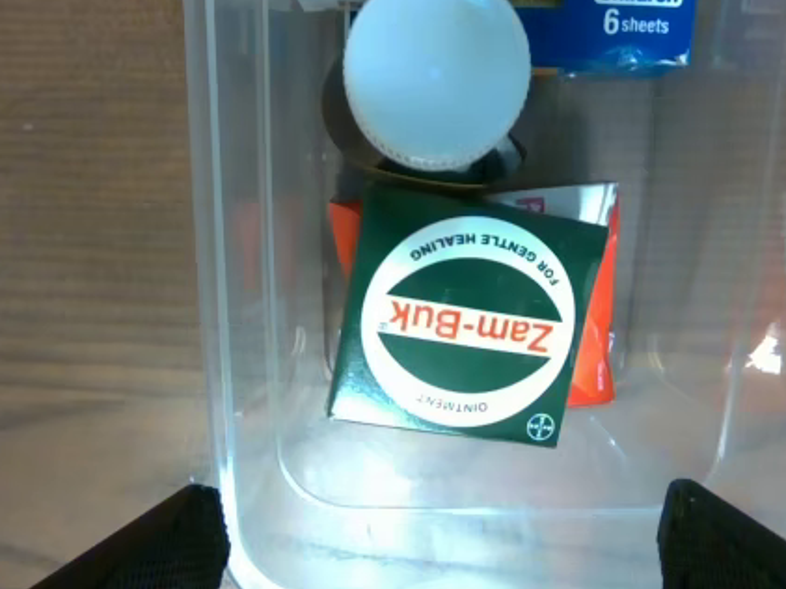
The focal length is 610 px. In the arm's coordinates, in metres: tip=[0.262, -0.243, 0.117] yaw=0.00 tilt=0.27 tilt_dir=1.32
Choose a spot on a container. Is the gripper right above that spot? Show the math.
Container: at (399, 524)
Going straight down, the gripper lands at: (408, 383)
Error right in the image ~ -0.002 m
Error up in the image ~ -0.081 m
Image right, in the arm's axes = (cos(yaw), sin(yaw)) = (cos(0.00), sin(0.00)) = (1.000, 0.000)
Image up, in the arm's axes = (-sin(yaw), cos(yaw)) = (0.000, 1.000)
Move = error right * image right + error up * image up = -0.002 * (1.000, 0.000) + (-0.081) * (0.000, 1.000) = (-0.002, -0.081) m
New position = tip + move = (0.262, -0.243) + (-0.002, -0.081) = (0.260, -0.324) m
Distance to move = sqrt((-0.002)**2 + (-0.081)**2) = 0.081 m
Lined up (within 0.02 m)? 0.081 >= 0.02, so no
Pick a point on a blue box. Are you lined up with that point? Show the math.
Blue box: at (606, 13)
Going straight down, the gripper lands at: (408, 383)
Error right in the image ~ 0.056 m
Error up in the image ~ 0.098 m
Image right, in the arm's axes = (cos(yaw), sin(yaw)) = (cos(0.00), sin(0.00)) = (1.000, 0.000)
Image up, in the arm's axes = (-sin(yaw), cos(yaw)) = (0.000, 1.000)
Move = error right * image right + error up * image up = 0.056 * (1.000, 0.000) + 0.098 * (0.000, 1.000) = (0.056, 0.098) m
New position = tip + move = (0.262, -0.243) + (0.056, 0.098) = (0.318, -0.145) m
Distance to move = sqrt(0.056**2 + 0.098**2) = 0.113 m
Lined up (within 0.02 m)? 0.113 >= 0.02, so no
